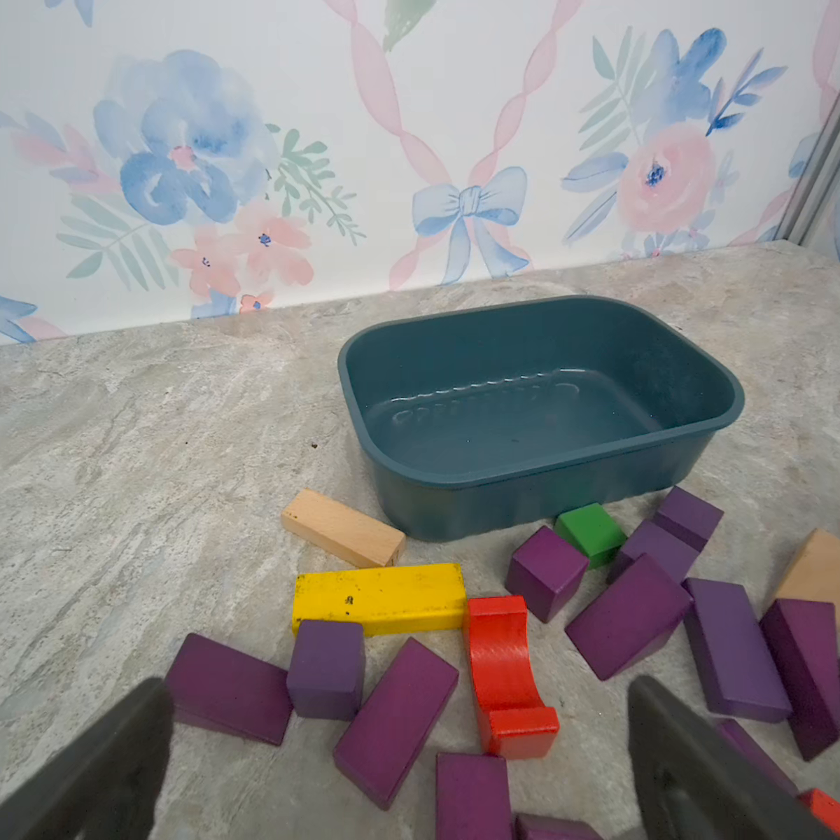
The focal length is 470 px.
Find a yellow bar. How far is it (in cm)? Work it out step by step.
Location: (379, 595)
Opposite edges: (292, 607), (466, 596)
Span in pixels = sqrt((466 - 292)^2 + (607 - 596)^2) = 174 px
True span ≈ 9.0 cm
Distance = focal length * true span / span in pixels = 470 * 9.0 / 174 = 24.3 cm
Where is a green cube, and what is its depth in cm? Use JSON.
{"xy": [591, 531], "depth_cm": 27.4}
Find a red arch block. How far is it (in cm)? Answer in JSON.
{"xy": [502, 670], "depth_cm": 22.0}
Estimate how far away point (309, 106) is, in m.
0.454
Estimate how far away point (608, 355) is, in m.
0.389
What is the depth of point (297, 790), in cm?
19.8
